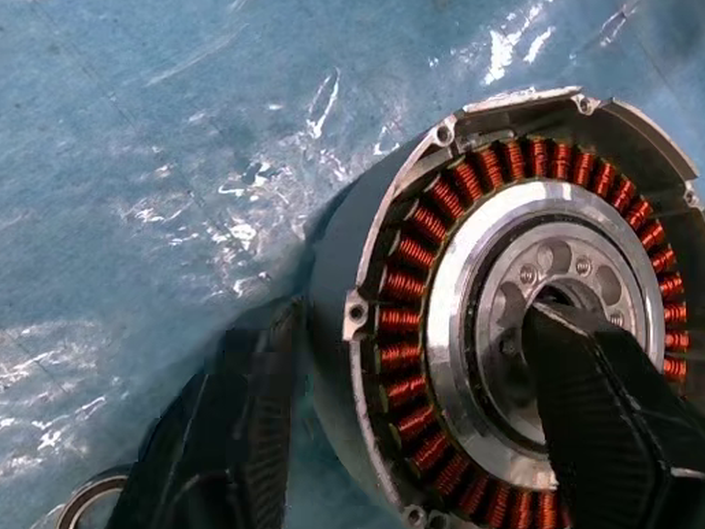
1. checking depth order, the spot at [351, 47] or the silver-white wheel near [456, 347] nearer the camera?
The silver-white wheel near [456, 347]
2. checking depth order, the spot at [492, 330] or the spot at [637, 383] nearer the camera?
The spot at [637, 383]
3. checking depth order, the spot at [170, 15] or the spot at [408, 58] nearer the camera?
The spot at [170, 15]
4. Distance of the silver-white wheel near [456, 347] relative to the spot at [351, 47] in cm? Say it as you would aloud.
Seven centimetres
